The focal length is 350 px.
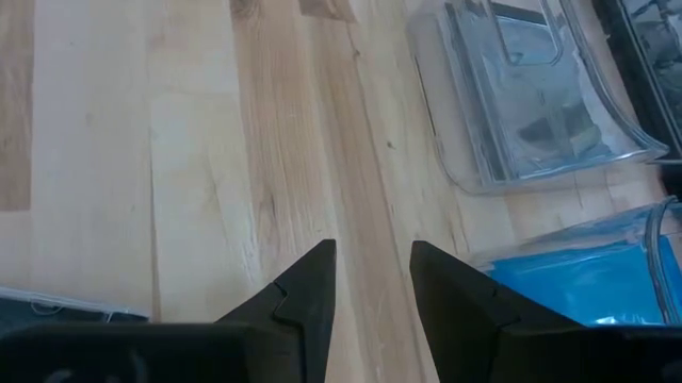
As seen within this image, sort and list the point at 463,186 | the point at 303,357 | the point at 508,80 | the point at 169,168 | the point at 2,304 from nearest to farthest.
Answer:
the point at 303,357, the point at 2,304, the point at 169,168, the point at 463,186, the point at 508,80

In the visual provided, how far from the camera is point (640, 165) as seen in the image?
1.119 ft

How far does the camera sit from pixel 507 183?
24.6cm

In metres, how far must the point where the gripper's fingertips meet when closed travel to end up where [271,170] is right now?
0.09

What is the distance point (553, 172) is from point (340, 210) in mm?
177

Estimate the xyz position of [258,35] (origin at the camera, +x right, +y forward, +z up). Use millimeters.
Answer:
(-49, 198, 90)

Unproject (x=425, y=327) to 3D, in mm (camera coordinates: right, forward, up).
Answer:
(22, 93, -36)

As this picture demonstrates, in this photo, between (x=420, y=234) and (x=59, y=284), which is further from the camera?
(x=420, y=234)

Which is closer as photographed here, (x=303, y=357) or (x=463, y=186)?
(x=303, y=357)

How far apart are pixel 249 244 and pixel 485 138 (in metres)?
0.18

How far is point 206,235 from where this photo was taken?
158mm

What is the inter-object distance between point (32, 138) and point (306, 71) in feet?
0.44

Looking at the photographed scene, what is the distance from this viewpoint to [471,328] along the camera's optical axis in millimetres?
67

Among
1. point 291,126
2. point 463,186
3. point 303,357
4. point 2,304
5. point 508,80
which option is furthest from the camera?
point 508,80

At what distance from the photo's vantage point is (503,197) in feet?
0.80

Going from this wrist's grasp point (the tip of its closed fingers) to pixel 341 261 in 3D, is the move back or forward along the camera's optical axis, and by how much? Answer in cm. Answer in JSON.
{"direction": "forward", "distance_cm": 7.3}

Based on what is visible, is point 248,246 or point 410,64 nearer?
point 248,246

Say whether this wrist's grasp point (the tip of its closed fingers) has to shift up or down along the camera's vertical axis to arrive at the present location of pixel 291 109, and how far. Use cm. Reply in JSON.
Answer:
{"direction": "up", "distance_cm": 6.6}

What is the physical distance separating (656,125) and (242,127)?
430mm

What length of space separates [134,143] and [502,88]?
25.8 centimetres

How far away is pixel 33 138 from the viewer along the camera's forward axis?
141mm

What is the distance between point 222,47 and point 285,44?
3.7 centimetres

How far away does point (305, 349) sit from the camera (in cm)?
6.2

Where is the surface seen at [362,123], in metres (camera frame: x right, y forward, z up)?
(0.012, 0.212, 0.042)

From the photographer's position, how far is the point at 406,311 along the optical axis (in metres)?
0.19

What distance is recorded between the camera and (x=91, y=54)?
0.16m

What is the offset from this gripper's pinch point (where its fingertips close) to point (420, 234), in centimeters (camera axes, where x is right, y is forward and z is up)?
(3.5, 9.8, -0.6)
